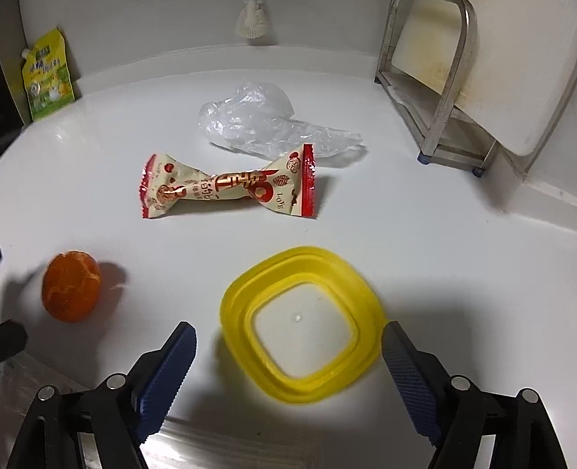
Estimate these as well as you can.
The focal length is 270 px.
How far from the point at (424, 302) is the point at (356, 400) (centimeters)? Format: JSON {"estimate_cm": 7.2}
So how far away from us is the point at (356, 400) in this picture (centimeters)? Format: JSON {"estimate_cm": 11.3}
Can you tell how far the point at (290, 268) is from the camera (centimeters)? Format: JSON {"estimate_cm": 14.5}
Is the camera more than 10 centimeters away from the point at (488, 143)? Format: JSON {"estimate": true}
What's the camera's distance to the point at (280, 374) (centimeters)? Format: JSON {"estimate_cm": 11.7}
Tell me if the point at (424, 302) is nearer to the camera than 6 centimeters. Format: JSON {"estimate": false}
